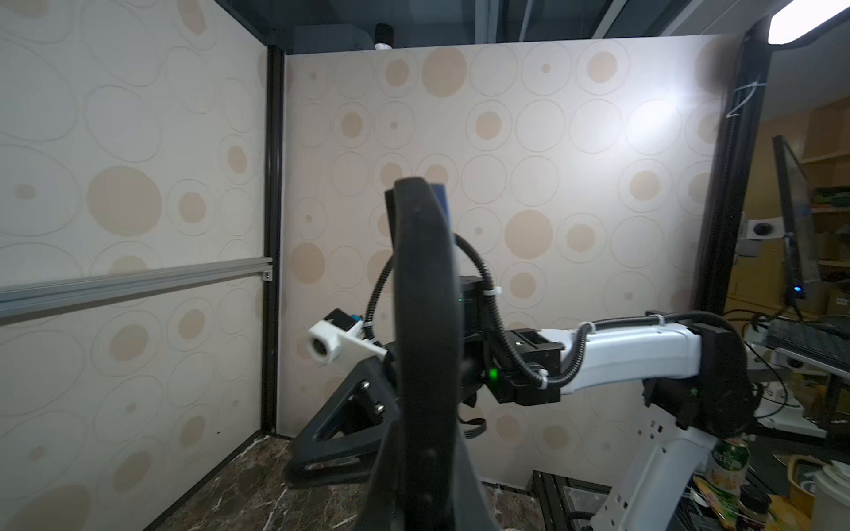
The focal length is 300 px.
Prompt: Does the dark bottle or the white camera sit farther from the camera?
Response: dark bottle

